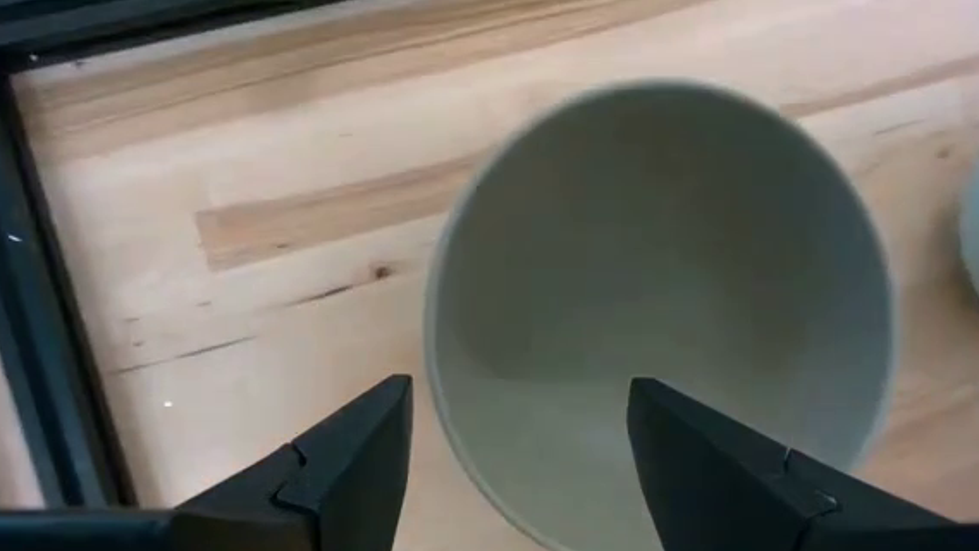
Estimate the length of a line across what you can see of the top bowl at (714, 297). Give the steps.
True span ≈ 15.0 cm
Opposite edges: (447, 436), (857, 198)
Span in pixels = √((857 − 447)² + (436 − 198)²) = 474 px
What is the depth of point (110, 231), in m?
0.217
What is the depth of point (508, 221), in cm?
18.5
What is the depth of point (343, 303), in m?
0.228
